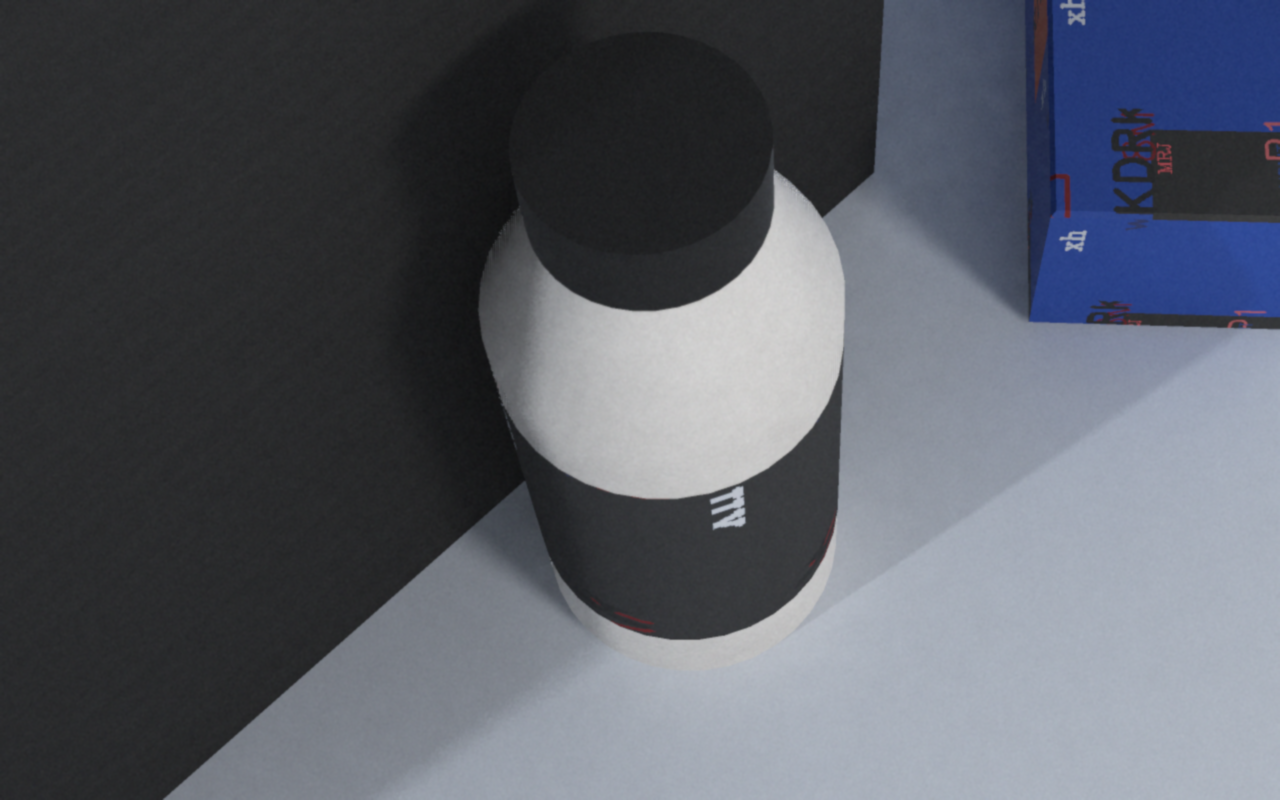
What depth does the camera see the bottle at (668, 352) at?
9.4 in
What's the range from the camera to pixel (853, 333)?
13.7 in
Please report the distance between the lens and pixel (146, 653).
11.2 in
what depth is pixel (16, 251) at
8.1 in
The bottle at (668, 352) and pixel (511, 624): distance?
4.0 in
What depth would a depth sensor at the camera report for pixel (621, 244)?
8.7 in
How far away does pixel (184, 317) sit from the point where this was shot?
9.3 in
